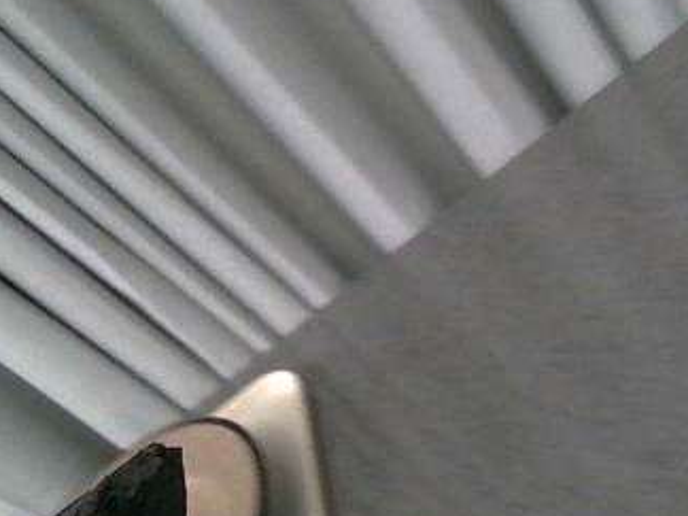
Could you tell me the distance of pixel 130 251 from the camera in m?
0.570

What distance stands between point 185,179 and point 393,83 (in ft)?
0.487

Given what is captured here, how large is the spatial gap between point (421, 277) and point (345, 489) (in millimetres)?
155

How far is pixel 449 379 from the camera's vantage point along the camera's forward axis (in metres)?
0.447

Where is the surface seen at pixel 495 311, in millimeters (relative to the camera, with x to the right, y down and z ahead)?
(84, 29, 462)

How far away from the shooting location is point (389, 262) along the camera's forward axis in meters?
0.581

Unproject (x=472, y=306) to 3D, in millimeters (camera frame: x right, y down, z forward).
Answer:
(74, 28, 479)

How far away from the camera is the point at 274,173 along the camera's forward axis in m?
0.571

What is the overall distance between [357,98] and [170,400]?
25.2 cm

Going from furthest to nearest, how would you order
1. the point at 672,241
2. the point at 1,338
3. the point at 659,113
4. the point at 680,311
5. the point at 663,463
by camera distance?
the point at 1,338
the point at 659,113
the point at 672,241
the point at 680,311
the point at 663,463

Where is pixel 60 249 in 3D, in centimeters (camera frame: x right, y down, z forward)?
(-18.2, -0.5, 56.9)

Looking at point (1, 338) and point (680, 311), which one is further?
point (1, 338)

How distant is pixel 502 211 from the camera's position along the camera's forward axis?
528mm

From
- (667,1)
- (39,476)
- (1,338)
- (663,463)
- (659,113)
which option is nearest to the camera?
(663,463)

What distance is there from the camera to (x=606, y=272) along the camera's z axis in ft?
1.374

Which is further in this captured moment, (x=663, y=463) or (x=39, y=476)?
(x=39, y=476)

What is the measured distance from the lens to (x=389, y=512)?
15.93 inches

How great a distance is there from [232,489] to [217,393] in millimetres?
186

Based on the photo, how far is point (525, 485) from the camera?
0.359 m

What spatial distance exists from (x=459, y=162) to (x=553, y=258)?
0.148 metres

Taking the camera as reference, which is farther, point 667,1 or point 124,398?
point 124,398

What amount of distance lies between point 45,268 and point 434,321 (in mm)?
253

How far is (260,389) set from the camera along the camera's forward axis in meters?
0.553
